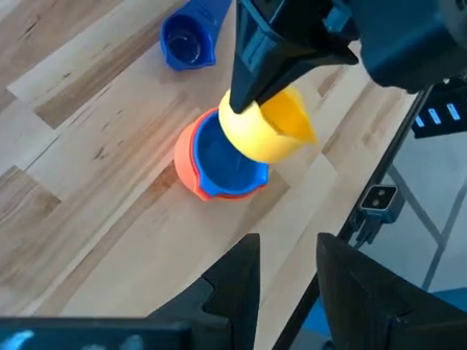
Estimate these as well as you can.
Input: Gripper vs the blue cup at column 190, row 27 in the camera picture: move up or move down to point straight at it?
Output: Up, in its own frame.
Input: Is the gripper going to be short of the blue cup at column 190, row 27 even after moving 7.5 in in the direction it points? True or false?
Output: true
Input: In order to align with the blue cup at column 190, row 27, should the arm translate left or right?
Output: I'm going with left.
